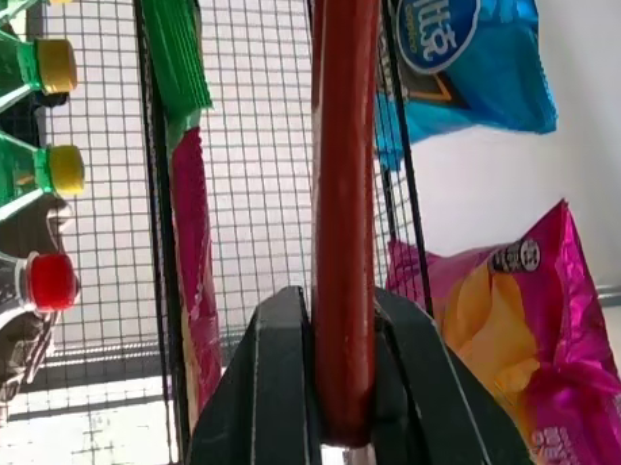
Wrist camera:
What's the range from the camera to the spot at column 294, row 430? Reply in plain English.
Somewhere near 0.062 metres.

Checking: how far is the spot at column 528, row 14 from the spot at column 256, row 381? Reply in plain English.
approx 0.275 metres

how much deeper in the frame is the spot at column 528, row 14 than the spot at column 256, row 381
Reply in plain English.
About 0.212 metres.

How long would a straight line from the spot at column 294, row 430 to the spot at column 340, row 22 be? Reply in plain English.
It's about 0.051 metres.

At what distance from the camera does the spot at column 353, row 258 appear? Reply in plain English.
The spot at column 353, row 258 sits about 0.068 metres away.

